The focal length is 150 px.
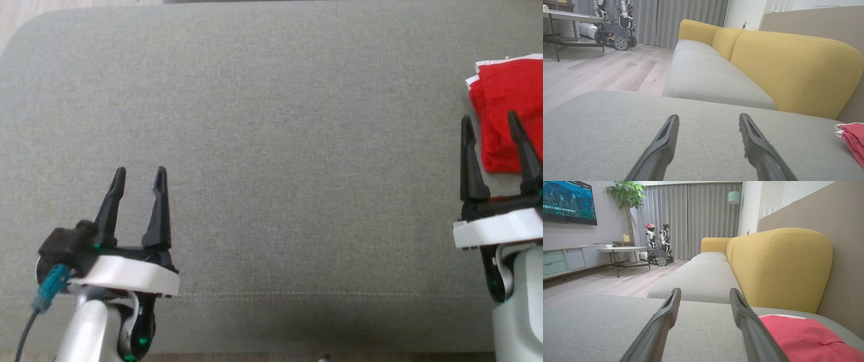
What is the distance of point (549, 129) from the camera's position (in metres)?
0.284

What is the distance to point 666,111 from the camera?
0.399 m

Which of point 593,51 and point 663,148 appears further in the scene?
point 593,51

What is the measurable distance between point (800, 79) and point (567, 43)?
7.966ft

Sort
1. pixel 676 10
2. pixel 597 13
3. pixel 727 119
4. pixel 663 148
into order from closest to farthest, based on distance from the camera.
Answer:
1. pixel 663 148
2. pixel 727 119
3. pixel 597 13
4. pixel 676 10

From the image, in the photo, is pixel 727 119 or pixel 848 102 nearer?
pixel 727 119

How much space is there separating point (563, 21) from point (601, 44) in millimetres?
976

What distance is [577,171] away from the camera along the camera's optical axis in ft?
0.691

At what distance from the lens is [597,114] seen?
1.137ft

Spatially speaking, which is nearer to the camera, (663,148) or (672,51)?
(663,148)

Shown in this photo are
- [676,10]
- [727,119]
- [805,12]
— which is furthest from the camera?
[676,10]

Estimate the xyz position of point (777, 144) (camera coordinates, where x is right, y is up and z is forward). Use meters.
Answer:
(0.172, -0.126, 0.340)

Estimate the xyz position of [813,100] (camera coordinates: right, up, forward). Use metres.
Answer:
(0.514, -0.045, 0.689)

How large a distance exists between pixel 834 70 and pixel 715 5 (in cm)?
325.4

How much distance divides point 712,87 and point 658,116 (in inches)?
15.34

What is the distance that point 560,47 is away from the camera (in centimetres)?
201.5

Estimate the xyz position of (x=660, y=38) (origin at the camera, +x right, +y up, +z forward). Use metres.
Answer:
(-0.951, 1.131, 3.525)

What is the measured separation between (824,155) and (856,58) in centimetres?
57.7

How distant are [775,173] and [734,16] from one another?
3.111m

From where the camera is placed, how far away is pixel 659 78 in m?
1.691

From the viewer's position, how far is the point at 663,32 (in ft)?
11.418

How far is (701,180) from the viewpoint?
23.0 cm

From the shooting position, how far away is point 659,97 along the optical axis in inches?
19.42
